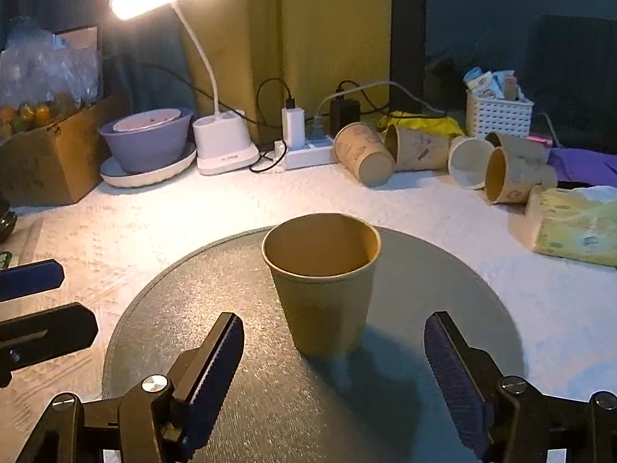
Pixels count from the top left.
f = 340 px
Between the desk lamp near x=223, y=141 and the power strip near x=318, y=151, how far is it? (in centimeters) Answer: 15.9 centimeters
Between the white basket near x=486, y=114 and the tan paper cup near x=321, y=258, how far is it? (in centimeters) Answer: 38.5 centimeters
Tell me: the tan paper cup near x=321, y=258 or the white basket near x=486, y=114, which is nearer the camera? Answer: the tan paper cup
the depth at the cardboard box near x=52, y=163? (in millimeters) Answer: 367 millimeters
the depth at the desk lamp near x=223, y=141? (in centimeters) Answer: 52.2 centimeters
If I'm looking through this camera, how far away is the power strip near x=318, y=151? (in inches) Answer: 20.0 inches
